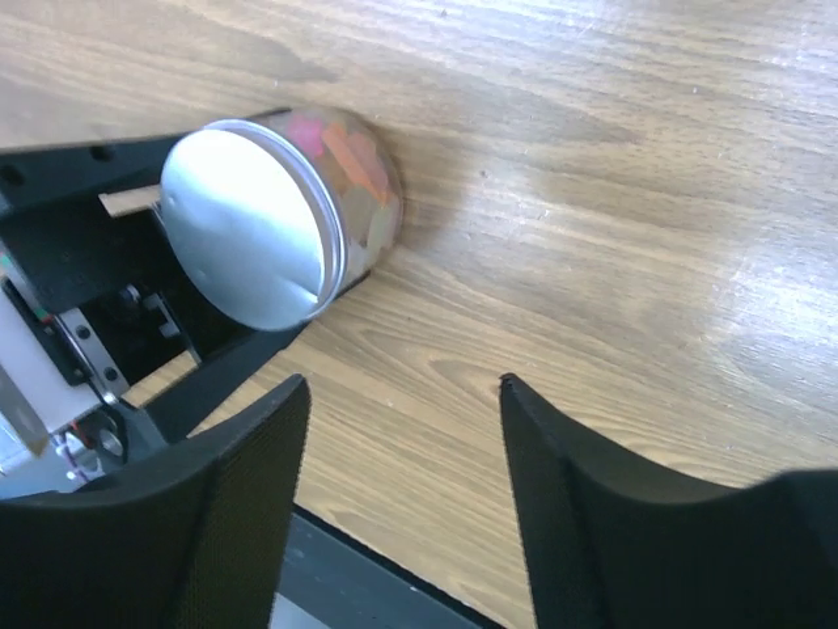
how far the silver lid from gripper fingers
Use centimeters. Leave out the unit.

9.7

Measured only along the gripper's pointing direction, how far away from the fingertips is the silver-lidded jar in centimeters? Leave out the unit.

7.3

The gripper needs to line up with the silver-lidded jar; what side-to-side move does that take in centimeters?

left: 4.5

